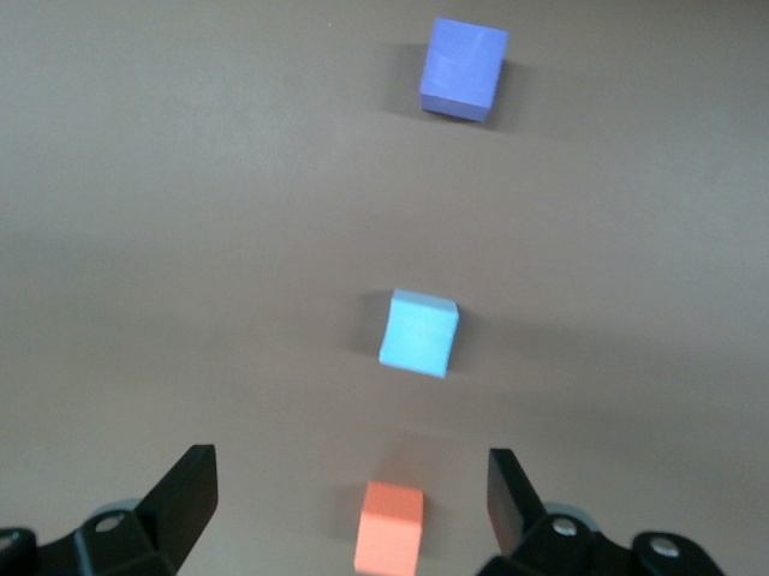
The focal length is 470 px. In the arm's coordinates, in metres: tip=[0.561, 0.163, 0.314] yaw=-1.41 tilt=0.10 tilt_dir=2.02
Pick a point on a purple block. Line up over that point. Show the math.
Purple block: pixel (463, 69)
Going straight down, the gripper lands at: (399, 314)
Error right in the picture ~ 0.054 m
Error up in the picture ~ 0.206 m
Picture right, in the arm's axes = (cos(yaw), sin(yaw)) = (cos(-1.41), sin(-1.41)) = (0.160, -0.987)
Picture up, in the arm's axes = (-sin(yaw), cos(yaw)) = (0.987, 0.160)
Move = error right * picture right + error up * picture up = 0.054 * (0.160, -0.987) + 0.206 * (0.987, 0.160) = (0.212, -0.020) m
Goal = tip + move = (0.561, 0.163) + (0.212, -0.020) = (0.773, 0.143) m
Length of the move = sqrt(0.212**2 + (-0.020)**2) = 0.213 m
Lined up before the move (within 0.02 m)? 0.213 >= 0.02, so no
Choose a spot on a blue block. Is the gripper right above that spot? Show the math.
Blue block: pixel (418, 335)
Going straight down, the gripper lands at: (399, 314)
Error right in the picture ~ 0.016 m
Error up in the picture ~ -0.019 m
Picture right, in the arm's axes = (cos(yaw), sin(yaw)) = (cos(-1.41), sin(-1.41)) = (0.160, -0.987)
Picture up, in the arm's axes = (-sin(yaw), cos(yaw)) = (0.987, 0.160)
Move = error right * picture right + error up * picture up = 0.016 * (0.160, -0.987) + (-0.019) * (0.987, 0.160) = (-0.016, -0.019) m
Goal = tip + move = (0.561, 0.163) + (-0.016, -0.019) = (0.545, 0.144) m
Length of the move = sqrt((-0.016)**2 + (-0.019)**2) = 0.025 m
Lined up (within 0.02 m)? 0.025 >= 0.02, so no
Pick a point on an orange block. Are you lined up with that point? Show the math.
Orange block: pixel (391, 541)
Going straight down, the gripper lands at: (399, 314)
Error right in the picture ~ -0.011 m
Error up in the picture ~ -0.231 m
Picture right, in the arm's axes = (cos(yaw), sin(yaw)) = (cos(-1.41), sin(-1.41)) = (0.160, -0.987)
Picture up, in the arm's axes = (-sin(yaw), cos(yaw)) = (0.987, 0.160)
Move = error right * picture right + error up * picture up = -0.011 * (0.160, -0.987) + (-0.231) * (0.987, 0.160) = (-0.230, -0.026) m
Goal = tip + move = (0.561, 0.163) + (-0.230, -0.026) = (0.331, 0.137) m
Length of the move = sqrt((-0.230)**2 + (-0.026)**2) = 0.231 m
Lined up (within 0.02 m)? 0.231 >= 0.02, so no
